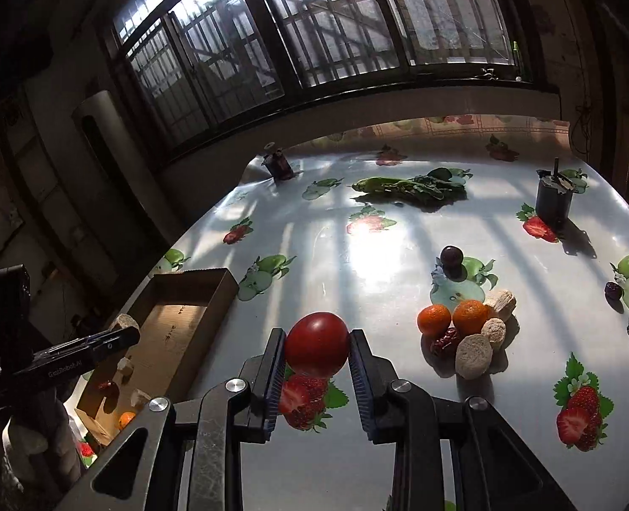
When you look at this picture and think about how far things are from the camera, which would you say is nearer, the table at column 403, row 239 or the dark plum at column 452, row 256?
Answer:
The dark plum
Guess how far the red date at column 445, row 340 is from the lens. In inches, please.
Answer:
7.3 inches
Please tell me the depth of the red tomato at column 317, row 343 as seen from the camera. In inches, please.
Answer:
3.9 inches
which is nearer, point column 249, row 400 or point column 111, row 346
Answer:
Point column 249, row 400
Could you figure out which of point column 388, row 120 and the small dark jar at column 279, row 163 is farther away?
Answer:
Point column 388, row 120
Checking: how far is point column 494, row 205 from my camera right now (inches)?
Answer:
12.3 inches
How far does point column 475, row 199 lie from the point of view of this shot (inches)?
Answer:
13.3 inches
